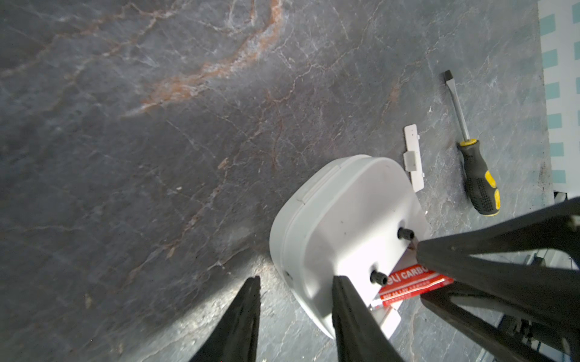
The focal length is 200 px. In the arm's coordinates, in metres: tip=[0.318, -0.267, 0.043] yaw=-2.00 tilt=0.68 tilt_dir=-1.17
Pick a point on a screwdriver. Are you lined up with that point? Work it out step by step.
Screwdriver: pixel (480, 182)
Spot straight below the gripper: (270, 268)
Gap right in the image ≈ 0.236 m
Gap up in the image ≈ 0.046 m
Image right, in the arm's axes = (cos(yaw), sin(yaw)) = (cos(-2.00), sin(-2.00)) = (-0.416, -0.909)
Image up, in the arm's axes = (-sin(yaw), cos(yaw)) = (0.909, -0.416)
Move = gap right × image right + gap up × image up = 0.236 × (-0.416, -0.909) + 0.046 × (0.909, -0.416) = (-0.056, -0.234) m
Target = tip + move = (0.318, -0.267) + (-0.056, -0.234) = (0.262, -0.501) m
Distance to move = √((-0.056)² + (-0.234)²) = 0.241 m
Lined up (within 0.02 m)? 0.241 ≥ 0.02, so no
